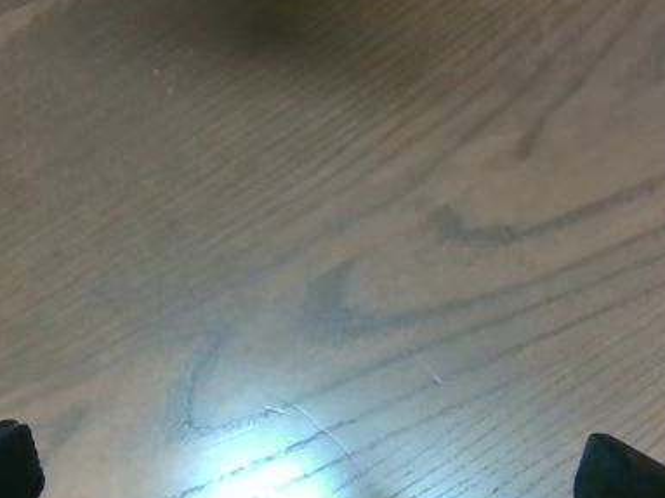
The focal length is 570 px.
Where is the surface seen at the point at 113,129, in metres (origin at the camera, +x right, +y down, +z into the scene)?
(-0.111, -0.061, 0.281)

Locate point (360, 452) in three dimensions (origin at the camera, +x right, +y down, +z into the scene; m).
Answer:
(0.014, 0.106, 0.291)

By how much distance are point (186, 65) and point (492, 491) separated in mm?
269

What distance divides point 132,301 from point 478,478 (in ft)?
0.661

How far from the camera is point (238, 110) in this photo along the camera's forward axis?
0.928 ft

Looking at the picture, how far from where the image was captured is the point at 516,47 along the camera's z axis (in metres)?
0.286

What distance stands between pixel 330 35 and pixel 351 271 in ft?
0.387

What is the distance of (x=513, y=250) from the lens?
0.949 feet

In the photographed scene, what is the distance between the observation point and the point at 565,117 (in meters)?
0.288

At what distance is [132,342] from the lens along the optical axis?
28.5 cm

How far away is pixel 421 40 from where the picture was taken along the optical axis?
28.4 cm

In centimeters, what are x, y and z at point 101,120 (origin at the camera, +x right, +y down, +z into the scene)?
(-11.7, -6.5, 28.1)

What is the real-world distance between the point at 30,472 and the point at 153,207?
20.6 centimetres

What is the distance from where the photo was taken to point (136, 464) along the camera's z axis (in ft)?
0.942

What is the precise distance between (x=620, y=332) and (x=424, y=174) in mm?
128

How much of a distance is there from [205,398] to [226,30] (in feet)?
0.614

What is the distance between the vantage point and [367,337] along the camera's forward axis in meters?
0.289

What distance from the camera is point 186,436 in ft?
0.943
